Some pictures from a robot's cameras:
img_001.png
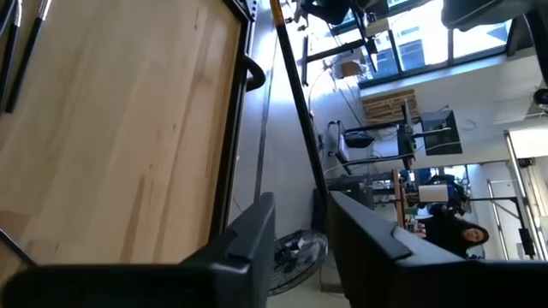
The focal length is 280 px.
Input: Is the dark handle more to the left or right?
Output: left
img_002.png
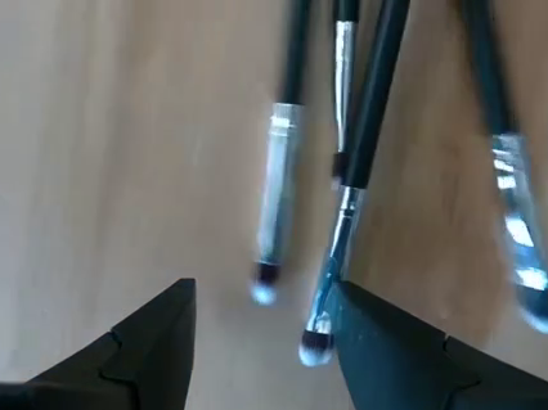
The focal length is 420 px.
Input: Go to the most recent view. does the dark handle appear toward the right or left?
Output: right
